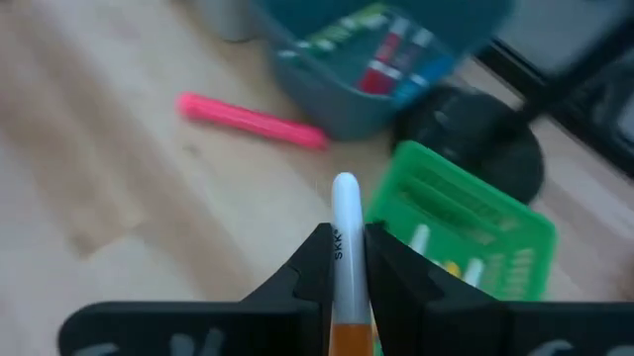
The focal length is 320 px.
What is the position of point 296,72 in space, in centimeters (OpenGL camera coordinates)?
(-1.6, 7.9, -23.7)

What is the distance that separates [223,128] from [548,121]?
313 mm

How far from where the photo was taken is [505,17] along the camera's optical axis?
0.832ft

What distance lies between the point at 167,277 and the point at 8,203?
12.2 cm

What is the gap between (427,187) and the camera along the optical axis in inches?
9.20

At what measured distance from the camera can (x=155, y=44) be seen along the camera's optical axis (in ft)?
0.96

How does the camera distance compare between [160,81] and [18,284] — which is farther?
[160,81]

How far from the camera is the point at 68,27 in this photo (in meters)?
0.29

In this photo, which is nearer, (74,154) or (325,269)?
(325,269)

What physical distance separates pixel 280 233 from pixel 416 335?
17.8 centimetres

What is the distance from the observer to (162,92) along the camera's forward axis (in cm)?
27.2

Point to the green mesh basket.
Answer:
(464, 227)

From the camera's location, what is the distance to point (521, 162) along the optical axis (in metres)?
0.25

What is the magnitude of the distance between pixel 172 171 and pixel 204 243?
0.206 ft

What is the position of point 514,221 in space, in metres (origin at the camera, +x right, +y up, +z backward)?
(0.132, -0.027, -0.215)

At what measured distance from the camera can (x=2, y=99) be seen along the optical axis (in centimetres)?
25.0

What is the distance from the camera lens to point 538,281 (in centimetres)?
18.8

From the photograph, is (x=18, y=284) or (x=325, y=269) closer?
(x=325, y=269)
